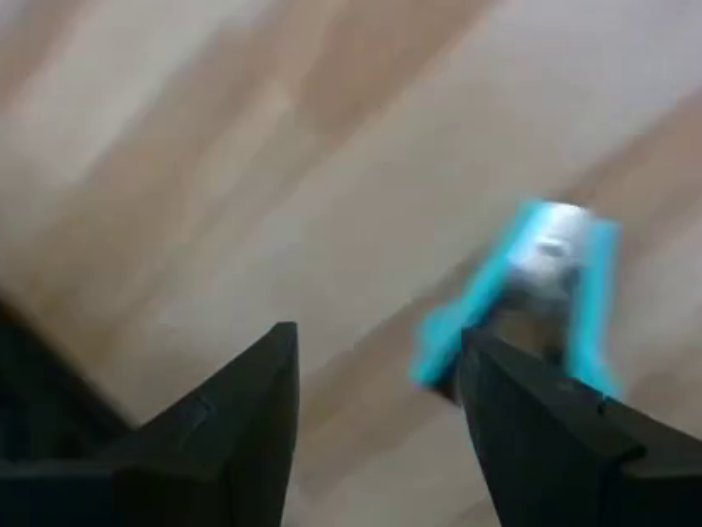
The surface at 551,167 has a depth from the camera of 5.4 in.
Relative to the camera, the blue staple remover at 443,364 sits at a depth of 6.3 in.
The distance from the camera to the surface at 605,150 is 5.3 in.
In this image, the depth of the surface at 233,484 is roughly 2.4 in.
